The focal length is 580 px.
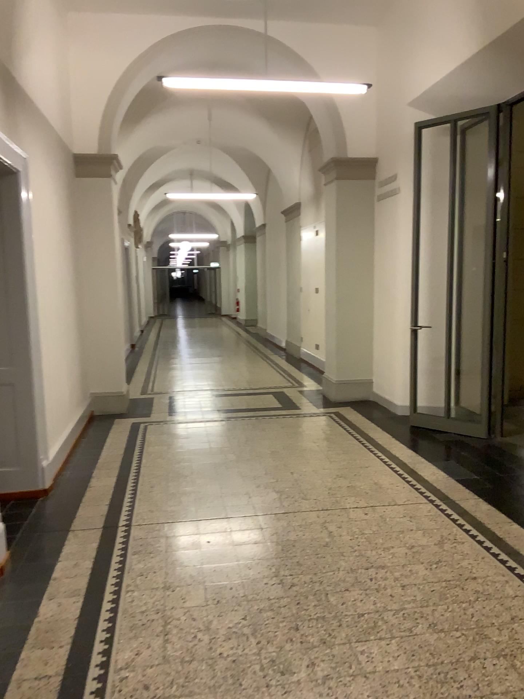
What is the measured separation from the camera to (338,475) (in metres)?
4.59

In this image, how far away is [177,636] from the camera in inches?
101

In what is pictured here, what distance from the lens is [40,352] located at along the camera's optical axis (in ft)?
16.0

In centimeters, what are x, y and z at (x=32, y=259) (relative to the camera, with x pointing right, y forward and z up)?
(-168, 425, 61)

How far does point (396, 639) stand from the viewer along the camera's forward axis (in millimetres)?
2523

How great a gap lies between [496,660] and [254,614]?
1.06 meters

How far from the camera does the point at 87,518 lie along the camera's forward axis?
378cm

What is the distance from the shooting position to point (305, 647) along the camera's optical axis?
2.48 m

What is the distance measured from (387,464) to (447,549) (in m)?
1.51

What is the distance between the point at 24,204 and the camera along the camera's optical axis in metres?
4.05

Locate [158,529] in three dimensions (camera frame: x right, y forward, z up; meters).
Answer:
(-0.65, 3.64, -1.18)

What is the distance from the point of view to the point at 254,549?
3363 mm

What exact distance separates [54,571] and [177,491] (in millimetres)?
1285

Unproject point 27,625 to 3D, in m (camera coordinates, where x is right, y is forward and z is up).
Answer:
(-1.07, 2.63, -1.29)

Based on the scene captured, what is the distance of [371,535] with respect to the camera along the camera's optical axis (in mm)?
3510

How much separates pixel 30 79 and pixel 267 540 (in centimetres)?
375

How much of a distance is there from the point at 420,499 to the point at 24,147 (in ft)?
12.1
